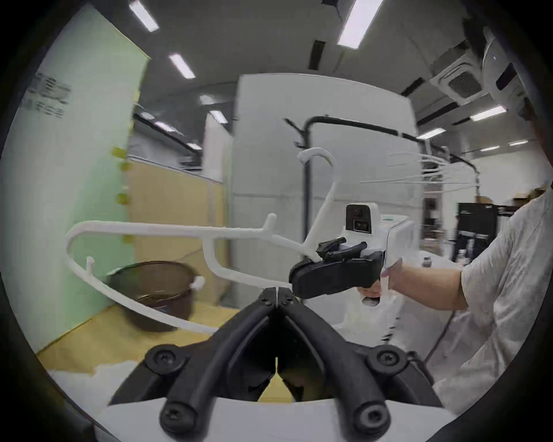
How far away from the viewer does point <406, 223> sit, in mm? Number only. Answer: 211
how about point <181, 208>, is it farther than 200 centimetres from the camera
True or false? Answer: False
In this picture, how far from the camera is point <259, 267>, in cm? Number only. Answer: 87.4
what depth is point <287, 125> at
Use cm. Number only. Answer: 79.6
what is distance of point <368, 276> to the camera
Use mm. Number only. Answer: 156
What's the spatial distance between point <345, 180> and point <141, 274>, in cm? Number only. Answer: 109.7
